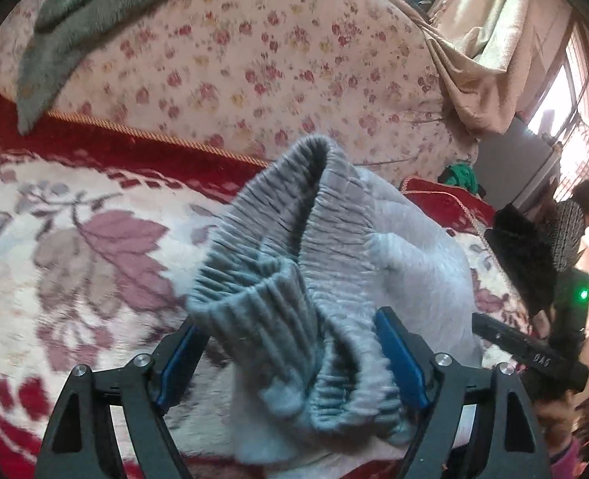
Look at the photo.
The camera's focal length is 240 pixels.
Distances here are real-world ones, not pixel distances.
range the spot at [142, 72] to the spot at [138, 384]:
0.44 metres
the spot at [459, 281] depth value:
0.14 metres
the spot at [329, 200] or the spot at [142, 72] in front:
the spot at [329, 200]
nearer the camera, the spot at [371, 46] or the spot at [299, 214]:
the spot at [299, 214]
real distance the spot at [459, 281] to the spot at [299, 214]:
0.12 metres
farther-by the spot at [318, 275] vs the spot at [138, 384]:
0.05 metres
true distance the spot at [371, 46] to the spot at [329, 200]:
0.52 metres
